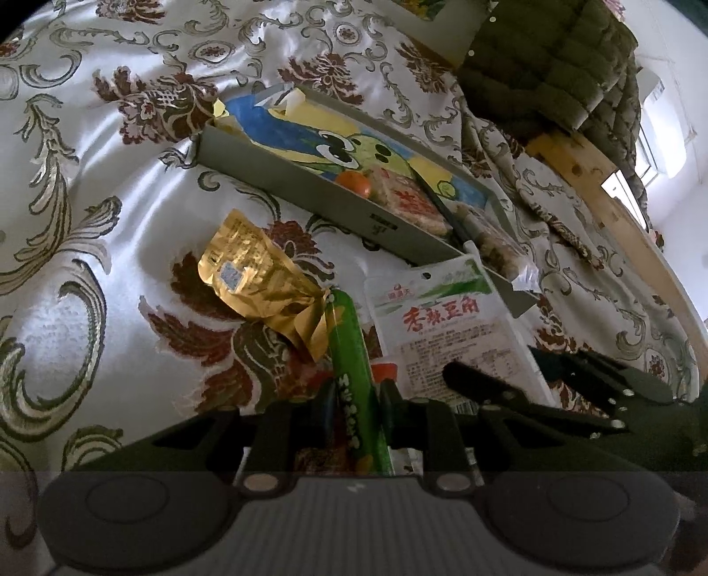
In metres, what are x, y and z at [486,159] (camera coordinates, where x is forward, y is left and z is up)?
(0.600, -0.267, 0.308)

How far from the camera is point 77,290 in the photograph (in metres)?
0.10

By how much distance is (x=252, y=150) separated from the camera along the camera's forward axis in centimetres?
22.4

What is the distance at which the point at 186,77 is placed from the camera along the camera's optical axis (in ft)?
0.93

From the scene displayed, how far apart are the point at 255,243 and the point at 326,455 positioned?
5.07 inches

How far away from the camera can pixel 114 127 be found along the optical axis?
163 millimetres

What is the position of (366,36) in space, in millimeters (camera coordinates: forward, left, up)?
(516, -18, 567)

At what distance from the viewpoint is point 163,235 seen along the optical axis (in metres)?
0.16

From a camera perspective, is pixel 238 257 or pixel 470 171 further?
pixel 470 171

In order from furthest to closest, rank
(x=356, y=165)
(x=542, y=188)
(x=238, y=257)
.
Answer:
(x=542, y=188), (x=356, y=165), (x=238, y=257)

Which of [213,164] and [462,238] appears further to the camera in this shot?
[462,238]

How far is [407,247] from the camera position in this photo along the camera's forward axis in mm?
280

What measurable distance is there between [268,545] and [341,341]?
0.415 ft

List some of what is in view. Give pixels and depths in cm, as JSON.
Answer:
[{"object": "green stick-shaped snack pack", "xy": [350, 355], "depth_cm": 15.9}, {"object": "gold foil pouch", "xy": [248, 270], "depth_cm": 18.1}, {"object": "patterned satin bedspread", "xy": [89, 222], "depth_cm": 11.0}, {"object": "dark green quilted jacket", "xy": [553, 58], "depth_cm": 55.2}, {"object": "tray", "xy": [283, 173], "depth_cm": 23.8}]

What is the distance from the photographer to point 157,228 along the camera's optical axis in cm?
16.2

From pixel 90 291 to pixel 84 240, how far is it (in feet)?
0.08

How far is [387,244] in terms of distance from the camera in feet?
0.92

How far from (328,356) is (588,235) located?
1.856 feet
